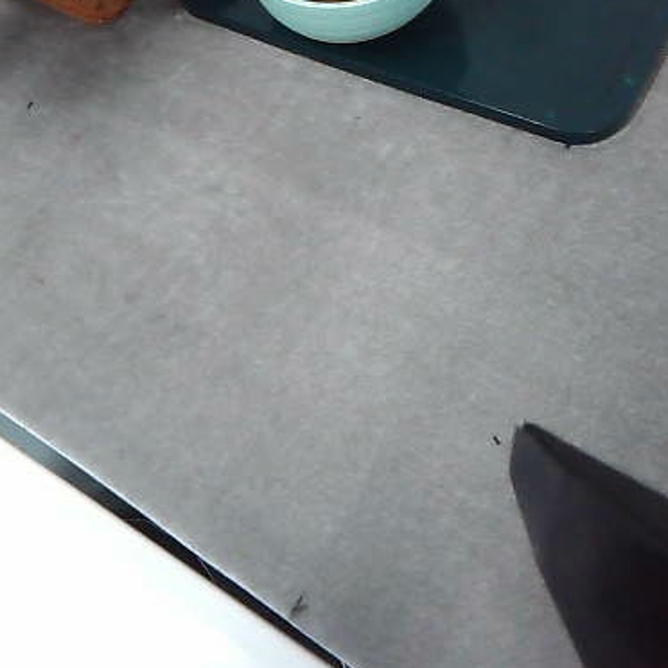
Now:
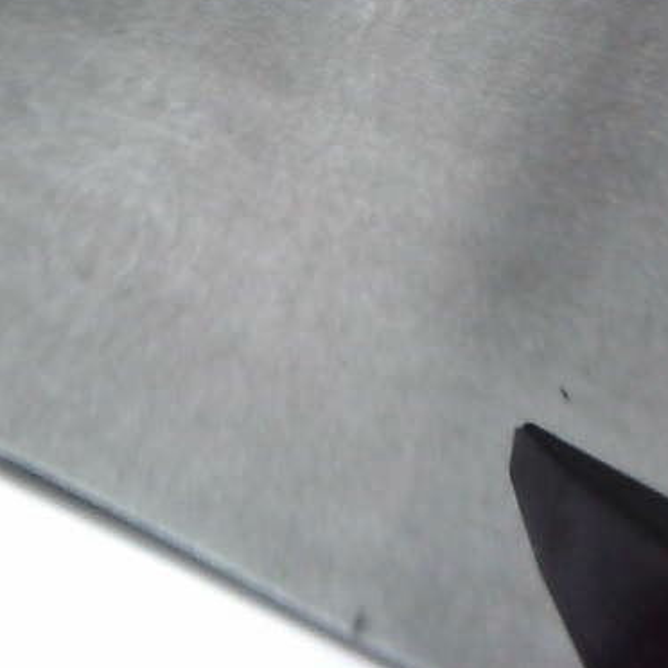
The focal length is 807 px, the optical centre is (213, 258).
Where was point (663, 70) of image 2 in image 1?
[594, 218]
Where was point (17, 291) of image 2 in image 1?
[73, 304]
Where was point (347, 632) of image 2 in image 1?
[285, 613]
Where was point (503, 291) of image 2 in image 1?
[458, 356]
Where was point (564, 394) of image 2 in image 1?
[496, 440]
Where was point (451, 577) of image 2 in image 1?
[384, 580]
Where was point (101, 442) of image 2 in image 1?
[111, 430]
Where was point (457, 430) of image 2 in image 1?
[406, 458]
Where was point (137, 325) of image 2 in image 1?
[163, 343]
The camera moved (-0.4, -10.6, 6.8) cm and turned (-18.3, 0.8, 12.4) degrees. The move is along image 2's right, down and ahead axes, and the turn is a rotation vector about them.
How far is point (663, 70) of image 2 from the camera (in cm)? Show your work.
Match in image 1: (594, 218)
Lens distortion: small
Corrected for the turn = (594, 218) rotated by (18.3, -0.8, -12.4) degrees = (565, -141)
Shift in y = -141 − 70 = -211 px
Pixels from centre = -141 − 258 = -399 px
Depth = (focal length × move down − pixels from centre × move ahead) / shift = (807 × (-10.6) − (-399) × 6.8) / (-211) = (-8554.2 − (-2713.2)) / (-211) = -5841 / (-211) = 27.7 cm
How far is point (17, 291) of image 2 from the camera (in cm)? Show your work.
Match in image 1: (73, 304)
Lens distortion: small
Corrected for the turn = (73, 304) rotated by (18.3, -0.8, -12.4) degrees = (42, 75)
Shift in y = 75 − 291 = -216 px
Pixels from centre = 75 − 258 = -183 px
Depth = (focal length × move down − pixels from centre × move ahead) / shift = (807 × (-10.6) − (-183) × 6.8) / (-216) = (-8554.2 − (-1244.4)) / (-216) = -7309.8 / (-216) = 33.8 cm
